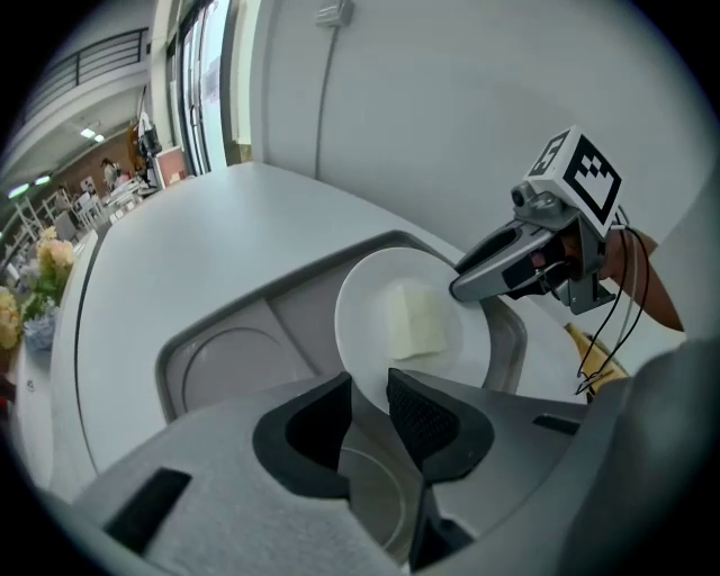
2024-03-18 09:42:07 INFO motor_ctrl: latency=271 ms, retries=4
What distance separates the white plate at 357,294 from the camera?
Answer: About 5.4 inches.
Please report the distance between the lens and the point at 421,324.
Answer: Estimated at 5.5 inches.
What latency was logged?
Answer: 271 ms
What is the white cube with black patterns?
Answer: It is a cube of visual tracking markers mounted on the other gripper.
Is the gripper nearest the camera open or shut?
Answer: Slightly open
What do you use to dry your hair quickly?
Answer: A hair dryer
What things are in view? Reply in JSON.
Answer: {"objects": ["plate", "tray", "table", "grippers", "marker cube", "flowers", "wall", "cables"]}
